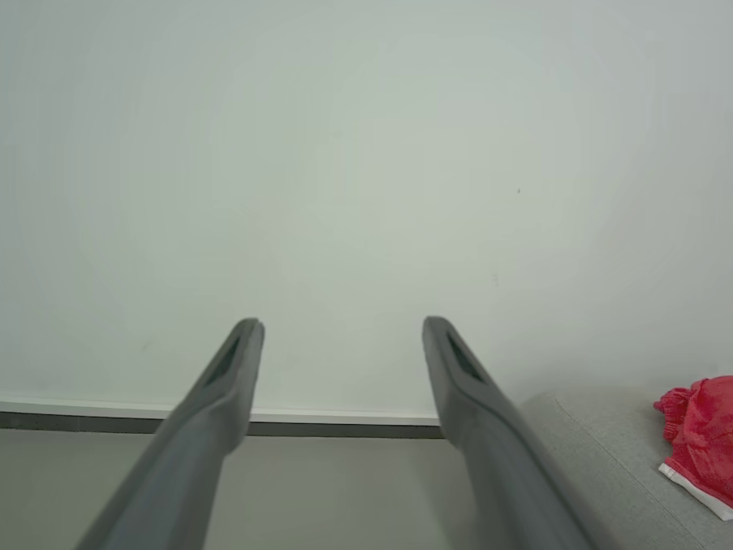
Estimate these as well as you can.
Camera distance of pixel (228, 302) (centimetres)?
67.2 centimetres
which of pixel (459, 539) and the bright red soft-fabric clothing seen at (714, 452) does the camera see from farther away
Pixel (459, 539)
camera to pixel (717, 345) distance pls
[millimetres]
1129 millimetres
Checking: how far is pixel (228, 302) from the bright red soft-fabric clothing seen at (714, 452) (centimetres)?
71.0 centimetres
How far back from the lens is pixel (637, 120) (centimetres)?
76.3 centimetres
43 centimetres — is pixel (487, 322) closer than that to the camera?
No
